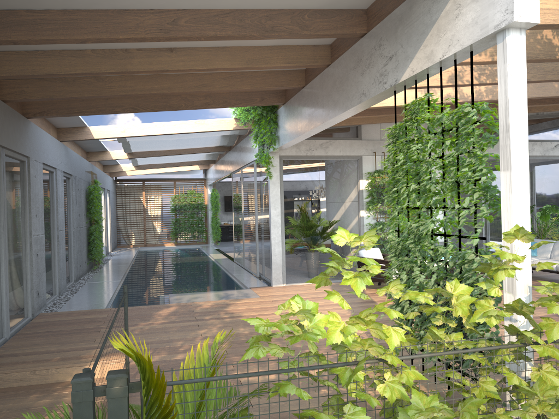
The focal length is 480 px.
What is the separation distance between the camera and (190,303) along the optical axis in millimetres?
8280

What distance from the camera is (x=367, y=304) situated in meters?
7.79

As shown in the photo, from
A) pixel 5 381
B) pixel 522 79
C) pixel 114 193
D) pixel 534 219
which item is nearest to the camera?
pixel 522 79

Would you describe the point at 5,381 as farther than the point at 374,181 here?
No

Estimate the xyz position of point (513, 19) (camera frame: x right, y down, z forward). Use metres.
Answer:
(1.46, -1.18, 3.01)

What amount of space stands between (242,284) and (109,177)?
11187 millimetres

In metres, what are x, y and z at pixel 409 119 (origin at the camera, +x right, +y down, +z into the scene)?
(1.18, -0.81, 4.37)

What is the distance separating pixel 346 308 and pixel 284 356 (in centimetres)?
318

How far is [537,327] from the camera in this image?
8.06ft

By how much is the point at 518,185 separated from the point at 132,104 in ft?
20.8

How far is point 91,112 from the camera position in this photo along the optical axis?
25.3 ft

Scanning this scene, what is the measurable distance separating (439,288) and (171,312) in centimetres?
571

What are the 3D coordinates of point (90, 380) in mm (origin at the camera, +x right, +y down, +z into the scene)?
(-765, 692, 1958)

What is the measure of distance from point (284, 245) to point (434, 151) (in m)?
5.99

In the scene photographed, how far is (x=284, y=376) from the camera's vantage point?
15.0ft

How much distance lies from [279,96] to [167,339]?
4554 millimetres

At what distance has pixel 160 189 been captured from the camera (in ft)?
73.6

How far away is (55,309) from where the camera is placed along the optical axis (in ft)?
26.7

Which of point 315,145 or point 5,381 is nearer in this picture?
point 5,381

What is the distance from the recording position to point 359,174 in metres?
10.2

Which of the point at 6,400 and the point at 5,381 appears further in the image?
the point at 5,381

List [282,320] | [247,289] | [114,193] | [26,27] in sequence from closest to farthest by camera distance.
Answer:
[282,320]
[26,27]
[247,289]
[114,193]

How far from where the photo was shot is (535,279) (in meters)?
9.79
